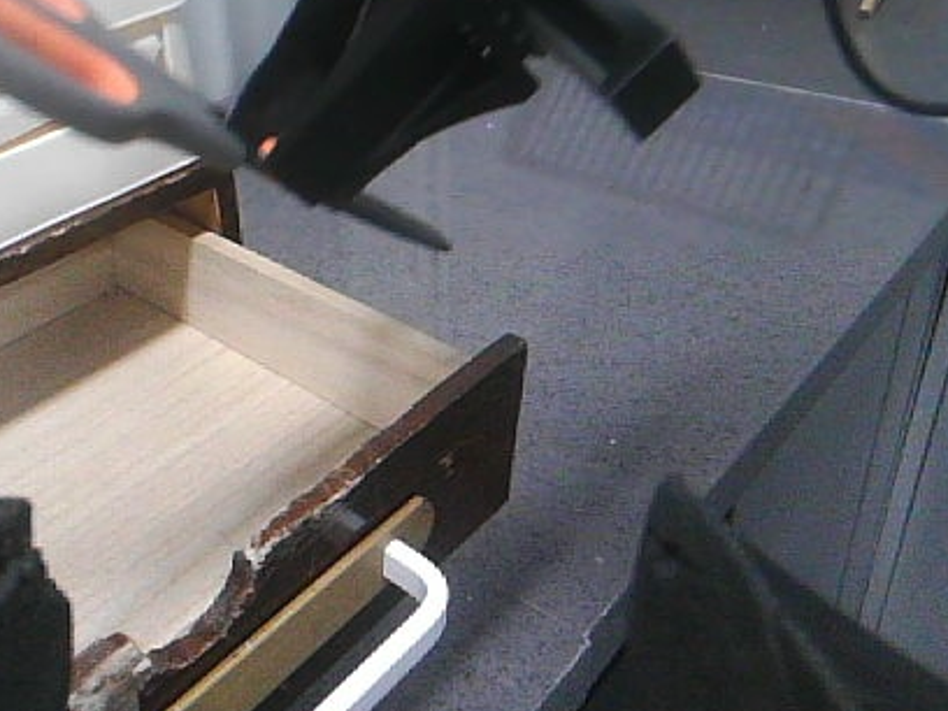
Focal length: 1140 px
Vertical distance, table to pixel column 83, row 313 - 12 cm
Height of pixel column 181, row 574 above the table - 12 cm
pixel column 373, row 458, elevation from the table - 18 cm
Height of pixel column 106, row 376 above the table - 12 cm
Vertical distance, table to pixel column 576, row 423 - 0 cm
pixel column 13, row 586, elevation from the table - 34 cm
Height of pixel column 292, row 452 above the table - 12 cm
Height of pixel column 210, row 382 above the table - 12 cm
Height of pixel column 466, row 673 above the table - 0 cm
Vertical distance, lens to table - 41 cm
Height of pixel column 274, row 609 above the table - 15 cm
